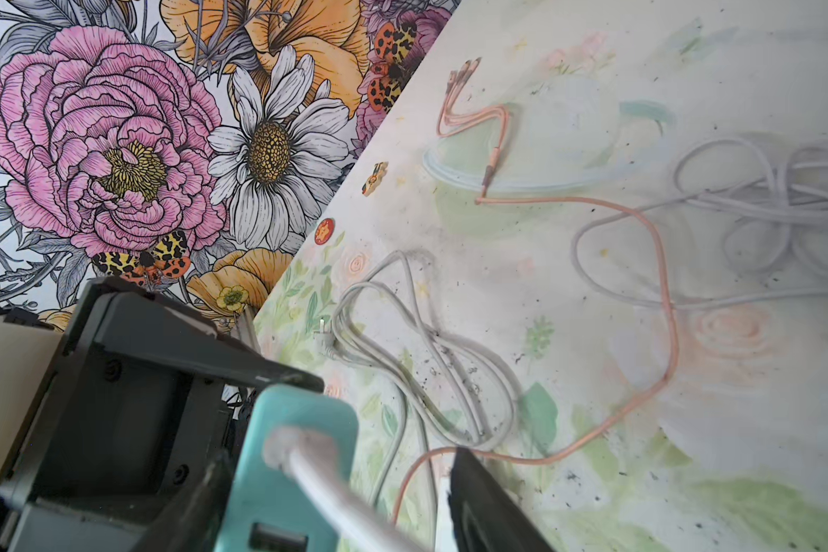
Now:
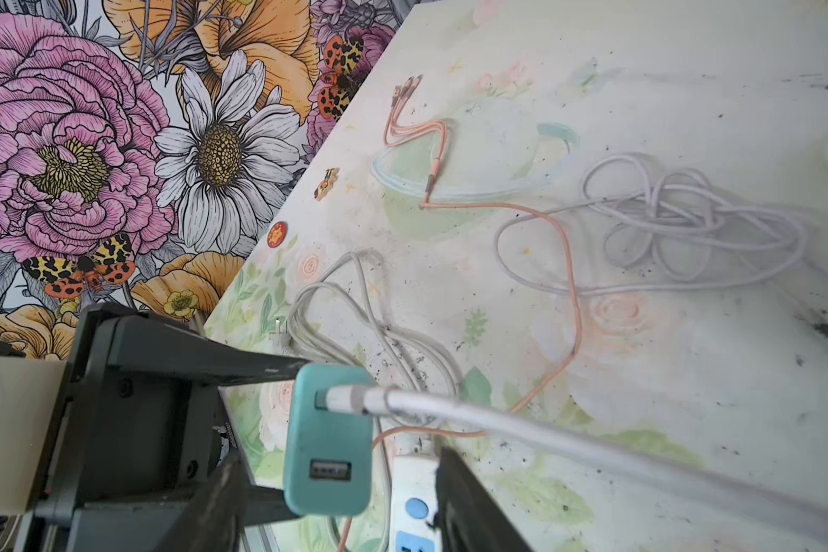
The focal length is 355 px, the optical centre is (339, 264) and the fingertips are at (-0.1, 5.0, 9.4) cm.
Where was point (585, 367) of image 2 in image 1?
[681, 396]
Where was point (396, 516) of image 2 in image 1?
[440, 540]
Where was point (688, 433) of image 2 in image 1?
out of view
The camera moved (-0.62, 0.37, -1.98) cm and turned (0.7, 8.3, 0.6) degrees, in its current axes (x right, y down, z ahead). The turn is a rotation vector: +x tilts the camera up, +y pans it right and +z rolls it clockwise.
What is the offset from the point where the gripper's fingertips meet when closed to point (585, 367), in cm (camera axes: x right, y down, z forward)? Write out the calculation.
Match in image 1: (681, 396)
Lens distortion: small, but non-square pixels can throw off triangulation
Depth ≈ 27.2 cm
Right of the camera ≈ 18.9 cm
Down from the camera ≈ 7.3 cm
From the fingertips = (right, down, depth) - fingertips = (18.9, 7.3, 27.2) - (-0.1, 5.0, 9.4) = (19.0, 2.3, 17.8) cm
Between the fingers? no
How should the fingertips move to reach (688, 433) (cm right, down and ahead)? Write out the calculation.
Match in image 1: out of view, so can't triangulate
Depth ≈ 22.4 cm
Right of the camera ≈ 22.1 cm
Down from the camera ≈ 9.9 cm
From the fingertips = (right, down, depth) - fingertips = (22.1, 9.9, 22.4) - (-0.1, 5.0, 9.4) = (22.2, 4.9, 13.0) cm
Between the fingers? no
